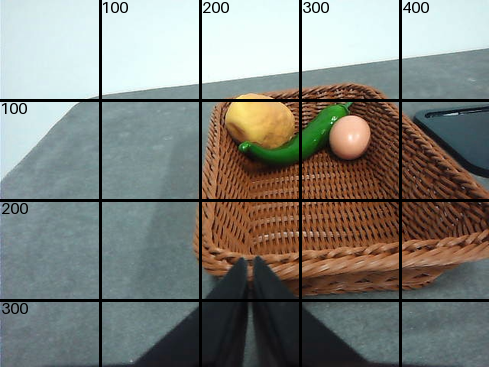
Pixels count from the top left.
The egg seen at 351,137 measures 41 mm across.
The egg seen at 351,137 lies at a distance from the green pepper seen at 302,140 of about 51 mm.
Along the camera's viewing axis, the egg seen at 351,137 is 360 mm out.
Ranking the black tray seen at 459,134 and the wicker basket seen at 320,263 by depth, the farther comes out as the black tray.
